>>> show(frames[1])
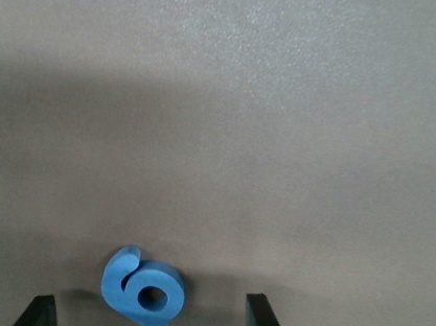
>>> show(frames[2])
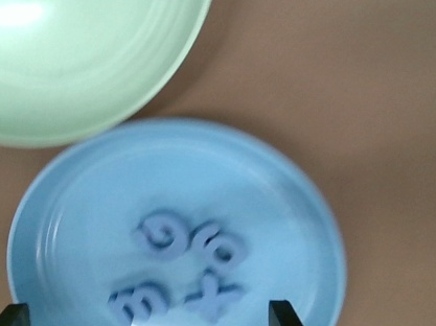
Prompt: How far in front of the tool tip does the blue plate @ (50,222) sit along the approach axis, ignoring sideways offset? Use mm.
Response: 88

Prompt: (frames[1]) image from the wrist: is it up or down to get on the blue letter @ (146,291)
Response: up

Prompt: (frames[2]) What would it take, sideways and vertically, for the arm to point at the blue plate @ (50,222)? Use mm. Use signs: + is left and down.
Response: 67, -12

